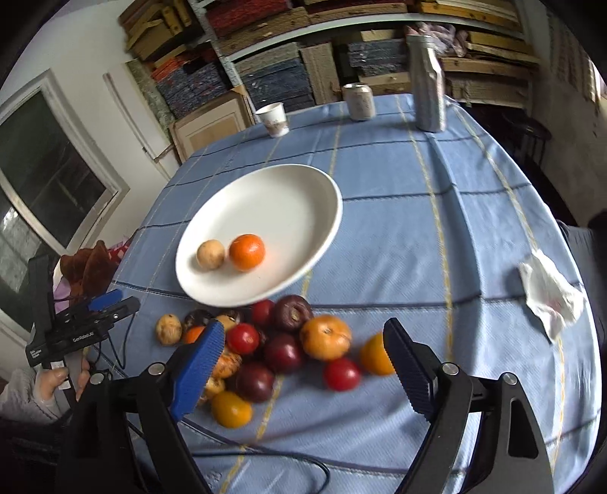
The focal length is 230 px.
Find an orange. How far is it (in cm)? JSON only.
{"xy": [247, 249], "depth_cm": 26.9}
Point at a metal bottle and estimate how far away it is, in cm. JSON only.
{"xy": [424, 91], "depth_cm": 32.3}
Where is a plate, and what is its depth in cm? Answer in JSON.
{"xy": [289, 205], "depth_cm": 35.2}
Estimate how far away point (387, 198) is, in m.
0.311
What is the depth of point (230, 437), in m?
0.172
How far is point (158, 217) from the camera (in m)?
0.511
